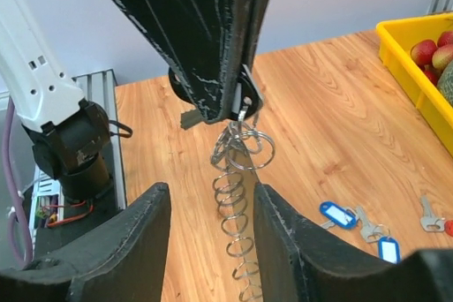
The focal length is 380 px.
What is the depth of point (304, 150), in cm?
55.1
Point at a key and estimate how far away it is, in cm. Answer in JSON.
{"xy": [341, 217], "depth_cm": 45.9}
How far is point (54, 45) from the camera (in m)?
0.70
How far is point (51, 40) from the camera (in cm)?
69.2
